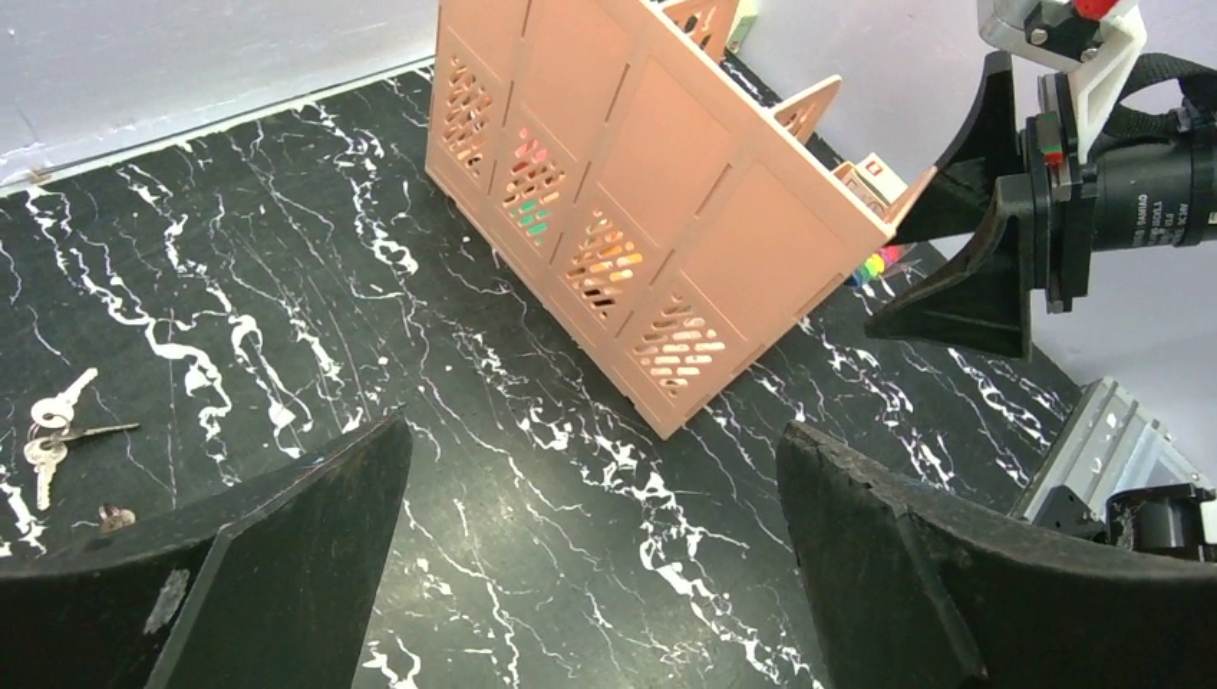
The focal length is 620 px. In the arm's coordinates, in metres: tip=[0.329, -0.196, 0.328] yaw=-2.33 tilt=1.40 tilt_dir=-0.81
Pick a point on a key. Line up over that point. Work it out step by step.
Key: pixel (52, 412)
Where the gripper would land: (449, 599)
Gap right in the picture: about -0.261 m
Gap up in the picture: about 0.099 m
Picture right, in the arm's axes = (cos(yaw), sin(yaw)) = (cos(-2.33), sin(-2.33)) = (-0.688, -0.725)
Picture up, in the arm's axes = (-sin(yaw), cos(yaw)) = (0.725, -0.688)
Move = gap right * picture right + gap up * picture up = -0.261 * (-0.688, -0.725) + 0.099 * (0.725, -0.688) = (0.251, 0.121) m
Goal = tip + move = (0.329, -0.196) + (0.251, 0.121) = (0.580, -0.075) m
Length of the move = sqrt(0.251^2 + 0.121^2) = 0.279 m
Already lined up (within 0.02 m)? 0.279 >= 0.02, so no
